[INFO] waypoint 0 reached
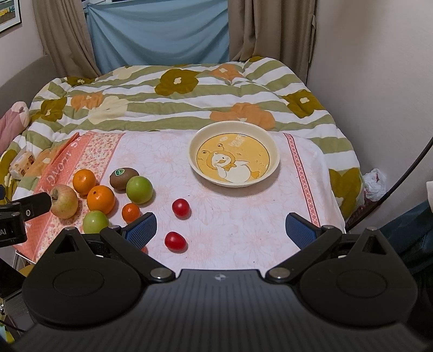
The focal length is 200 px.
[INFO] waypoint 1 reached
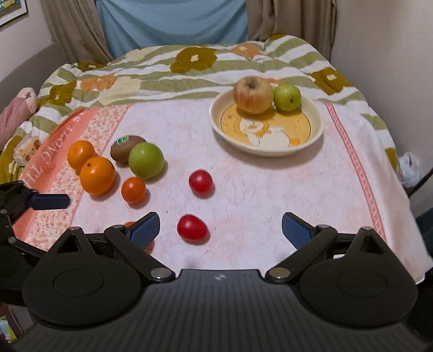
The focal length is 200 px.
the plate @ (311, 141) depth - 27.3 centimeters
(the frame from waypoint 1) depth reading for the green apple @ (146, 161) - 27.0 centimeters
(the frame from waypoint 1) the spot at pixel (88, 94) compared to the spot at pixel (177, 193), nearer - the spot at pixel (177, 193)
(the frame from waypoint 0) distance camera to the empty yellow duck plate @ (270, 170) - 38.7 centimeters
